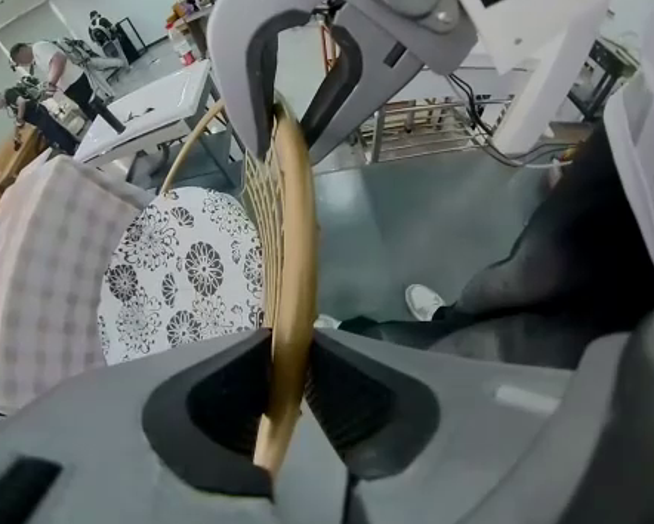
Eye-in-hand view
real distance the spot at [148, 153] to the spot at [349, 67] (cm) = 146
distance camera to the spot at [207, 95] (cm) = 67
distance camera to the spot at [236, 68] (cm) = 8
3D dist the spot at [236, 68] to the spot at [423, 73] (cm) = 80
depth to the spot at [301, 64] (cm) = 179
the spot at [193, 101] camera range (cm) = 56
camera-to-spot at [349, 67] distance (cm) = 9
